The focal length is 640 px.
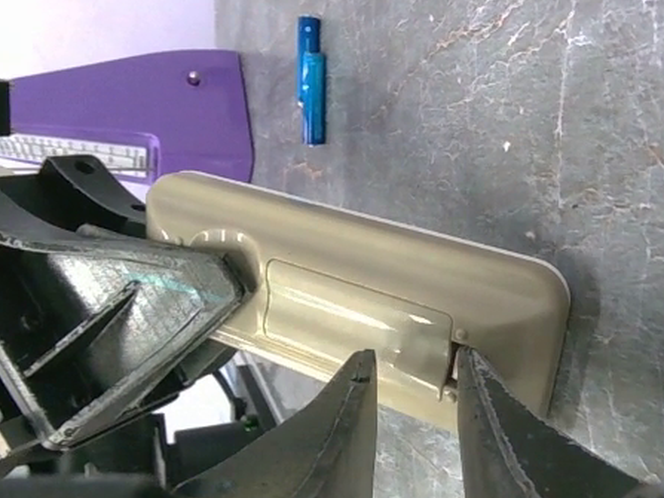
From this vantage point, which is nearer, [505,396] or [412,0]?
[505,396]

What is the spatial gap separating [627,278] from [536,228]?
0.03 meters

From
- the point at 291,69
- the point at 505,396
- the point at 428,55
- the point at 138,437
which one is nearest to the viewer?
the point at 505,396

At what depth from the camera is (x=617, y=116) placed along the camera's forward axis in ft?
0.43

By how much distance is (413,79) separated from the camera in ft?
0.74

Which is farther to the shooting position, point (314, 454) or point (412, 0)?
point (412, 0)

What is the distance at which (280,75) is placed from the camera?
40.6cm

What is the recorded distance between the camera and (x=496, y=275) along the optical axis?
14.5cm

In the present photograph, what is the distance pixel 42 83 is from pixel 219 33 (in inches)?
6.94

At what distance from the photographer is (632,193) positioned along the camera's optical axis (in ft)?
0.42

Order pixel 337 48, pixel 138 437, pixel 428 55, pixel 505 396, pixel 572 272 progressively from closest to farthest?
pixel 505 396 < pixel 572 272 < pixel 428 55 < pixel 337 48 < pixel 138 437

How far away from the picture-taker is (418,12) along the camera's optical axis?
0.22m

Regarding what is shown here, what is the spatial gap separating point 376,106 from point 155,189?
9.8cm

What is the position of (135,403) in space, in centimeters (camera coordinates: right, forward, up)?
(-5.9, 20.3, -4.7)

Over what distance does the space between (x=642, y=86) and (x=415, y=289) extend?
0.218ft

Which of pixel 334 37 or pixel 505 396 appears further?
pixel 334 37

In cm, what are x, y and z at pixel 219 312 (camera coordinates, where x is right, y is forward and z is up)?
(-3.0, 18.1, -1.8)

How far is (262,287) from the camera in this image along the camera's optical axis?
0.588 ft

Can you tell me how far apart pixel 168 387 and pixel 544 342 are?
13.9 centimetres

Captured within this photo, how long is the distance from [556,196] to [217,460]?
35.4 cm

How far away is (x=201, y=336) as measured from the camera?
188 millimetres

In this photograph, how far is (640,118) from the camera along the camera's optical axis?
0.410ft

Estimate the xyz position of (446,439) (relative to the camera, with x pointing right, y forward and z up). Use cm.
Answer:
(3.9, 21.4, -6.5)
